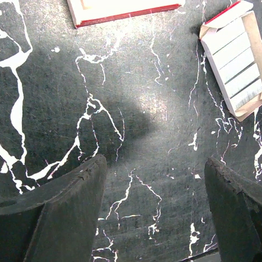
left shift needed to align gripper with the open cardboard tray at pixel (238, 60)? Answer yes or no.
No.
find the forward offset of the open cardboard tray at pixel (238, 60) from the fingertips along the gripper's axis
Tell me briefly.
About 3.2 inches along the axis.
